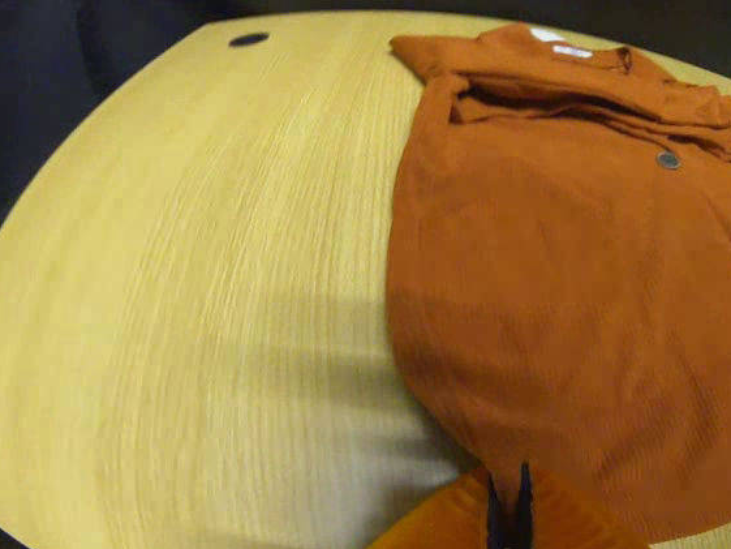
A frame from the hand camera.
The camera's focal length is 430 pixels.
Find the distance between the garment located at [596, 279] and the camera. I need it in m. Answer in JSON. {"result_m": 0.212}
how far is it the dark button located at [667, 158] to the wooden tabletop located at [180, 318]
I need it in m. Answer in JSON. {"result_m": 0.408}
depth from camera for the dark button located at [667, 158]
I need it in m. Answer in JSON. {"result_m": 0.292}
